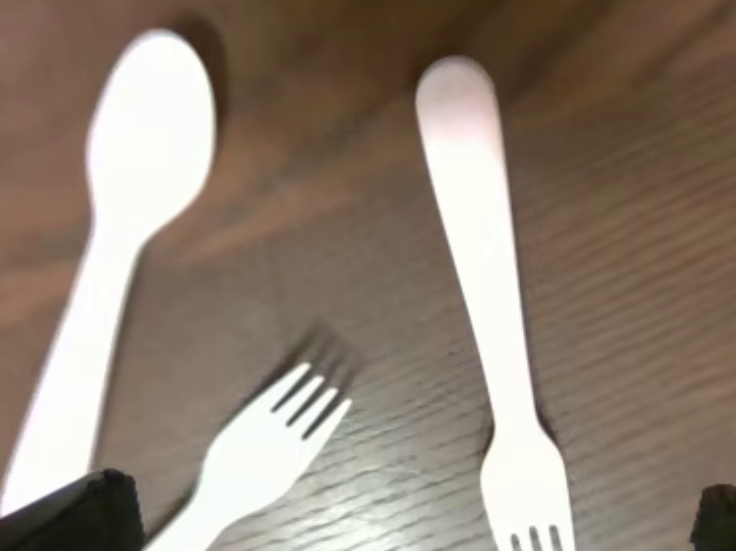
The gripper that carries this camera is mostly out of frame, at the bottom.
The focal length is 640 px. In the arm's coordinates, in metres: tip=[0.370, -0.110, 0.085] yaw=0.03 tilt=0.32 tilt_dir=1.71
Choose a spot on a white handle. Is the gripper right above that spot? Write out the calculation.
White handle: pixel (459, 113)
Going straight down, the gripper lands at: (424, 375)
Error right in the image: about 0.009 m
Error up in the image: about 0.076 m
Image right, in the arm's axes = (cos(yaw), sin(yaw)) = (cos(0.03), sin(0.03)) = (1.000, 0.030)
Image up, in the arm's axes = (-sin(yaw), cos(yaw)) = (-0.030, 1.000)
Move = error right * image right + error up * image up = 0.009 * (1.000, 0.030) + 0.076 * (-0.030, 1.000) = (0.007, 0.076) m
New position = tip + move = (0.370, -0.110) + (0.007, 0.076) = (0.377, -0.034) m
Length of the move = sqrt(0.007^2 + 0.076^2) = 0.076 m
Lined up (within 0.02 m)? 0.076 >= 0.02, so no
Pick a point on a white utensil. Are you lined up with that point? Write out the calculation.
White utensil: pixel (152, 130)
Going straight down, the gripper lands at: (424, 375)
Error right in the image: about -0.080 m
Error up in the image: about 0.071 m
Image right, in the arm's axes = (cos(yaw), sin(yaw)) = (cos(0.03), sin(0.03)) = (1.000, 0.030)
Image up, in the arm's axes = (-sin(yaw), cos(yaw)) = (-0.030, 1.000)
Move = error right * image right + error up * image up = -0.080 * (1.000, 0.030) + 0.071 * (-0.030, 1.000) = (-0.082, 0.069) m
New position = tip + move = (0.370, -0.110) + (-0.082, 0.069) = (0.288, -0.041) m
Length of the move = sqrt((-0.082)^2 + 0.069^2) = 0.107 m
Lined up (within 0.02 m)? 0.107 >= 0.02, so no
